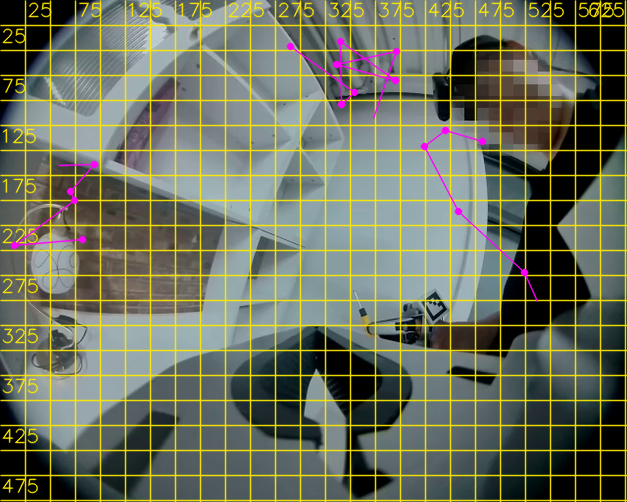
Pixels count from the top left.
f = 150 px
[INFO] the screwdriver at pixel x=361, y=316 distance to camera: 12.9 inches
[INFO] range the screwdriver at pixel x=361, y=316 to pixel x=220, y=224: 27.0 inches
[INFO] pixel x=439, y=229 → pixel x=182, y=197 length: 38.2 inches
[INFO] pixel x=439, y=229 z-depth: 23.5 inches
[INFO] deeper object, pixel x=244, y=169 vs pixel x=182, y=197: Pixel x=244, y=169
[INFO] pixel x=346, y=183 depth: 34.1 inches
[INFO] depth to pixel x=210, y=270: 24.7 inches
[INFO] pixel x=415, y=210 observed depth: 26.1 inches
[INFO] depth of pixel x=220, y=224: 24.4 inches
